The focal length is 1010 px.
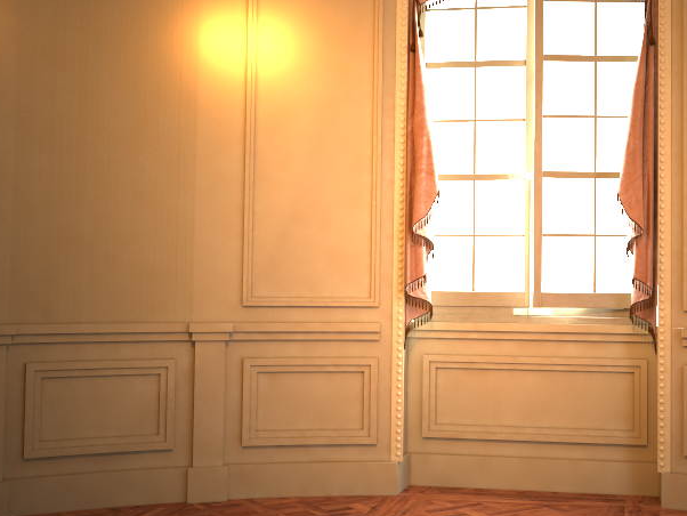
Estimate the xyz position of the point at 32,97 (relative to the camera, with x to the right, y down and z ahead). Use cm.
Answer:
(-146, -76, 500)

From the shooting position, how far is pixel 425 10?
5559 mm

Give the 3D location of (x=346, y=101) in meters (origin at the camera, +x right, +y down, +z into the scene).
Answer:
(0.02, -0.82, 5.34)

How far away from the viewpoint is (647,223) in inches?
193

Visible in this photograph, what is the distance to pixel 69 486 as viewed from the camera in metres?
5.02

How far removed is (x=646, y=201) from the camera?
4.91m

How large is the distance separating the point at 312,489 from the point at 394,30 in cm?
242

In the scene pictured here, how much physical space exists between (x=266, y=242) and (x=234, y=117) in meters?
0.66

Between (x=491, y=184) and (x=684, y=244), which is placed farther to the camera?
(x=491, y=184)

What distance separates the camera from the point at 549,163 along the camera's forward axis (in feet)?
17.2

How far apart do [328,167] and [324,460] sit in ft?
4.98

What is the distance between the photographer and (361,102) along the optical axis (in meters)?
5.33

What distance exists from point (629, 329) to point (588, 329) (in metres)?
0.21

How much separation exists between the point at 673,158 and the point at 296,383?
2.24m

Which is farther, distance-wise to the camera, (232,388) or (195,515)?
(232,388)

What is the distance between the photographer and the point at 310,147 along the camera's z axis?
17.5 feet

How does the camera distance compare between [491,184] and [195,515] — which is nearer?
[195,515]

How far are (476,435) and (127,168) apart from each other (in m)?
2.27

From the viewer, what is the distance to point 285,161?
17.5 ft

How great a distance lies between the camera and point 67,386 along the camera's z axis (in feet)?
16.6

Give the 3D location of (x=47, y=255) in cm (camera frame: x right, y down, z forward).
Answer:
(-139, -2, 502)
